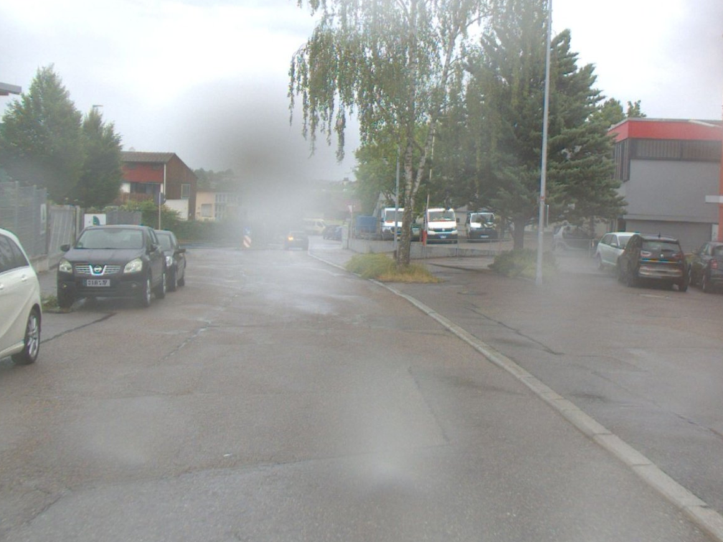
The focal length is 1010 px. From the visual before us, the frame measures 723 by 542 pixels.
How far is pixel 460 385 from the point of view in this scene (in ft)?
33.8

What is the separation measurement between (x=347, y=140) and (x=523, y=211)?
6.91 meters

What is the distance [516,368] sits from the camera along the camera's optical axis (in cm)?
1158

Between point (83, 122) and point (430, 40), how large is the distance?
23.6 metres

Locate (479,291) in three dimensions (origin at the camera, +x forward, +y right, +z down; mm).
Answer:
(26655, 3146, 520)

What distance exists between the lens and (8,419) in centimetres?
839

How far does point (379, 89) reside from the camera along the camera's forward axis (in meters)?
30.5

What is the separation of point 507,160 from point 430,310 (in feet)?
44.6

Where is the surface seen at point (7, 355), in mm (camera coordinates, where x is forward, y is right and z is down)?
(10869, -3758, 846)

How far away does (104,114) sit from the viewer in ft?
198

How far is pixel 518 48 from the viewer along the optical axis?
1175 inches

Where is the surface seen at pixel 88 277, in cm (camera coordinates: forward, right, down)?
(1981, -533, 11)

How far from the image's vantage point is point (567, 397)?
9283 millimetres

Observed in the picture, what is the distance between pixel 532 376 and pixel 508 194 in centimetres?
2156

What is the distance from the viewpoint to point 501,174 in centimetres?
3204

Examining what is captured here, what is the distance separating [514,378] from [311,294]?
50.0 feet

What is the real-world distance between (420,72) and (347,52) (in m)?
2.40

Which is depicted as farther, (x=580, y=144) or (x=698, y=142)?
(x=698, y=142)

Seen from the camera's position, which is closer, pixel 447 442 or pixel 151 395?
pixel 447 442

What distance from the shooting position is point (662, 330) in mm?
16168

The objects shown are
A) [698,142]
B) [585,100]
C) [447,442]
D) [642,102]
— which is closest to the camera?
[447,442]

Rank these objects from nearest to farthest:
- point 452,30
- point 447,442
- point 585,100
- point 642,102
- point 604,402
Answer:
point 447,442 → point 604,402 → point 452,30 → point 585,100 → point 642,102
